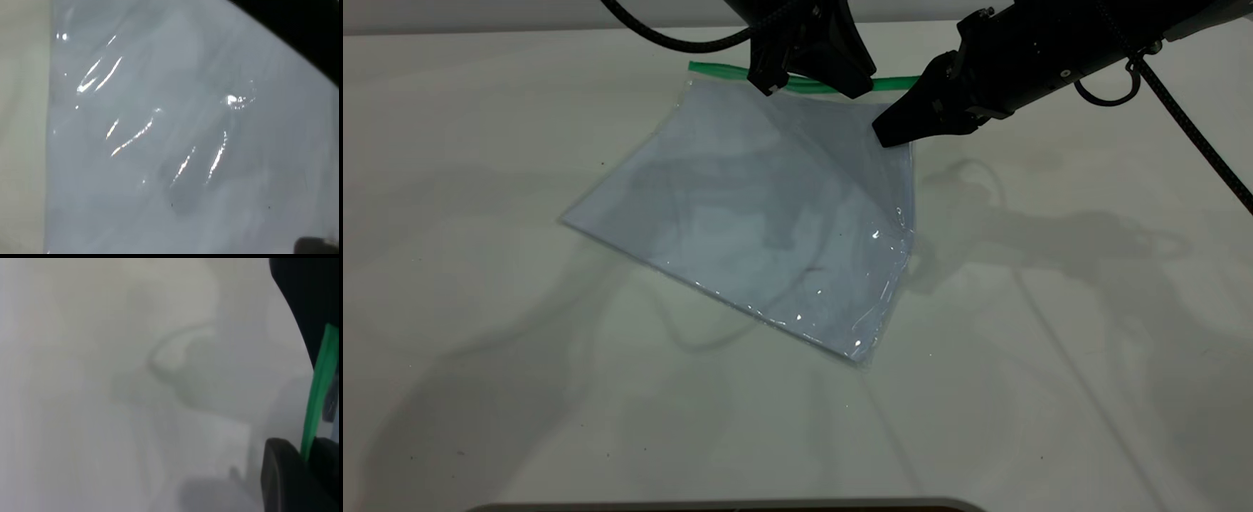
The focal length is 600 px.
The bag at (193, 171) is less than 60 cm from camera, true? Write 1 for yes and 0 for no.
1
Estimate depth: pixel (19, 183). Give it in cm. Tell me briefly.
Pixel (19, 183) is at a depth of 29.8 cm.
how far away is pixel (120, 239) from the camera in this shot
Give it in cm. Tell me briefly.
Pixel (120, 239) is at a depth of 27.1 cm.
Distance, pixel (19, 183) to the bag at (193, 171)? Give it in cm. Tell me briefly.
The actual distance between pixel (19, 183) and the bag at (193, 171) is close to 9.0 cm.
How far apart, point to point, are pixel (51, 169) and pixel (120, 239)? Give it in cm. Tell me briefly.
From pixel (51, 169) to pixel (120, 239) it is 5.3 cm.
